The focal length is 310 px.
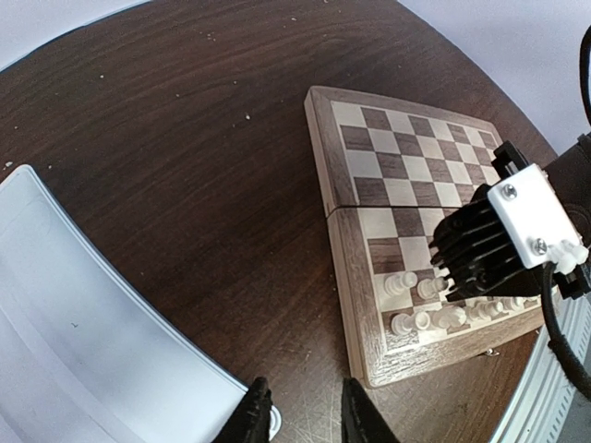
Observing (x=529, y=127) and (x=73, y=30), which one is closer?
(x=73, y=30)

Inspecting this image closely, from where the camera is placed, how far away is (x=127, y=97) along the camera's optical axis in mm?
265

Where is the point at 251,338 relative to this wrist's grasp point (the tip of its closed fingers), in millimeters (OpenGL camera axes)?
(-40, -26, -124)

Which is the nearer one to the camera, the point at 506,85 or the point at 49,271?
the point at 49,271

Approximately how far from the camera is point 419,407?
0.228 m

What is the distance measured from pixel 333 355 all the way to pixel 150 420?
0.146m

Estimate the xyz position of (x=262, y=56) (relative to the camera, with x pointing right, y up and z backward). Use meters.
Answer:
(-0.050, 0.211, -0.335)

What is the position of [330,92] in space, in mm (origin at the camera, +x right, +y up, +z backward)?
(27, 144, -302)

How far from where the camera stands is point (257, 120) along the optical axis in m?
0.294

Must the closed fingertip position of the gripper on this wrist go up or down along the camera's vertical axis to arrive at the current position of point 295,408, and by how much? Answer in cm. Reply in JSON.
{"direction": "down", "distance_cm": 7.9}

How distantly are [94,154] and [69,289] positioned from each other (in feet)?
0.405

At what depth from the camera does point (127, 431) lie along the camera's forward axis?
163 millimetres

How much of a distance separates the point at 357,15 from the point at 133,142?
43.6 cm

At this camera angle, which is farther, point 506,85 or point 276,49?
point 506,85

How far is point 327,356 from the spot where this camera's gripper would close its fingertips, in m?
0.142

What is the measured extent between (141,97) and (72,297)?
0.671ft

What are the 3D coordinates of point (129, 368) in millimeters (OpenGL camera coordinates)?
(-123, -97, -181)

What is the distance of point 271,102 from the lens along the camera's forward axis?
30.8 cm

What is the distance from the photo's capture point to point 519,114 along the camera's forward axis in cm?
49.1

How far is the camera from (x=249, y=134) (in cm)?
28.5

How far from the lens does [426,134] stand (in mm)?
320

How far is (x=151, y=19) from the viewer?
0.319m

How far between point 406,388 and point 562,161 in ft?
0.688

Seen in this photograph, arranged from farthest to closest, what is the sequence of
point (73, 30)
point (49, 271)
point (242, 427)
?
point (73, 30) → point (49, 271) → point (242, 427)

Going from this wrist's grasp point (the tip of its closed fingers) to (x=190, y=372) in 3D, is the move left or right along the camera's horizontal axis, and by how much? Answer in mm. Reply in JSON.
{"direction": "left", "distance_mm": 81}

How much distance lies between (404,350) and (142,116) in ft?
1.026

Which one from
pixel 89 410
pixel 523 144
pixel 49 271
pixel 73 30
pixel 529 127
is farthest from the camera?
pixel 529 127
